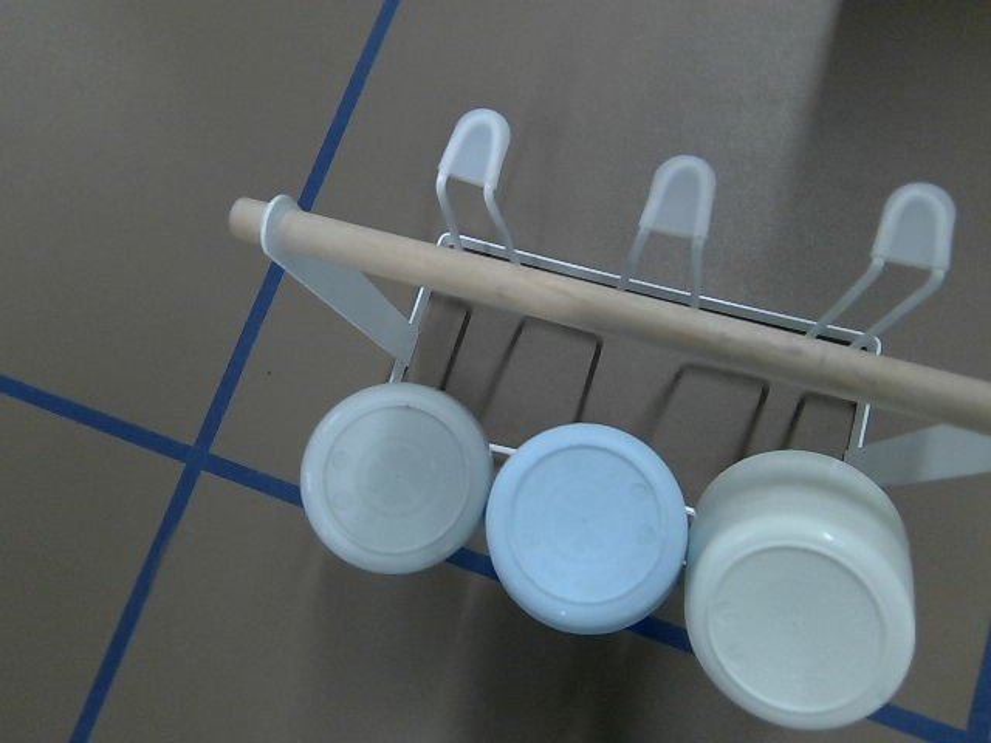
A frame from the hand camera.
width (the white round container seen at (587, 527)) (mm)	56
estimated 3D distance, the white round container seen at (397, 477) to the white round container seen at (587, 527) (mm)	58
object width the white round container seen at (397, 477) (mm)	56
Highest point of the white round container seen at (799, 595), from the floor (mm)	165
